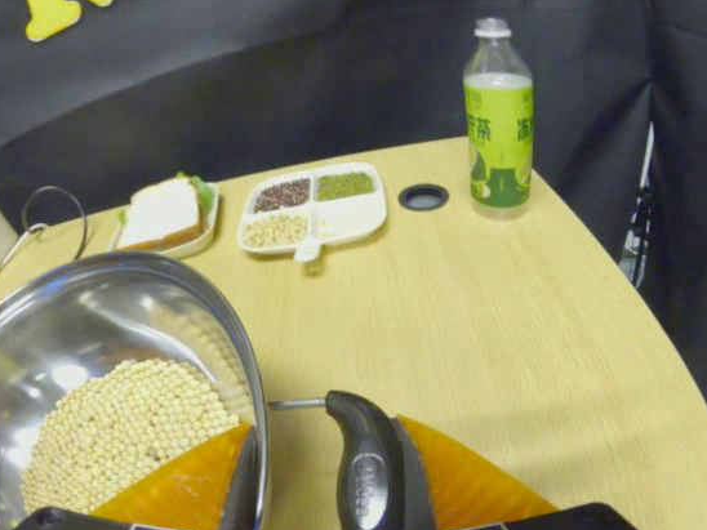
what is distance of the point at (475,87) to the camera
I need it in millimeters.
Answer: It's roughly 309 millimeters from the lens.
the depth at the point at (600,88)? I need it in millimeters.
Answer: 583 millimeters or so.
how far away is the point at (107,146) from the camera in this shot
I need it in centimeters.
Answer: Around 62.1 centimeters.
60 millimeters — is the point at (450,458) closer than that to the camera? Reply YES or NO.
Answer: NO
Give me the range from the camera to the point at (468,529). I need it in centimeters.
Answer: Depth: 7.0 centimeters.
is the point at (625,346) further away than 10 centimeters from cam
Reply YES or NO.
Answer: YES
